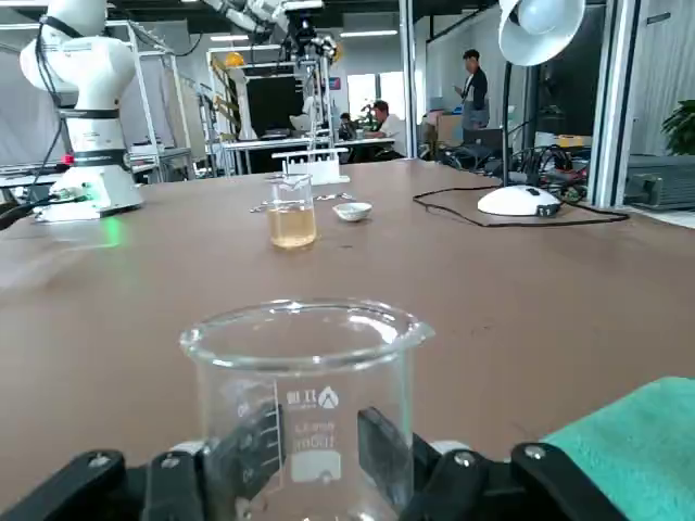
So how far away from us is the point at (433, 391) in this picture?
It's about 27.4 centimetres away.
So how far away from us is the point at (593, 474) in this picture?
It's about 18.8 centimetres away.
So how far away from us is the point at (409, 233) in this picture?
It's about 65.2 centimetres away.
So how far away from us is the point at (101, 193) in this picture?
It's about 99.9 centimetres away.
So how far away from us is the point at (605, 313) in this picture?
It's about 35.9 centimetres away.
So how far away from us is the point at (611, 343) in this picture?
It's about 31.2 centimetres away.
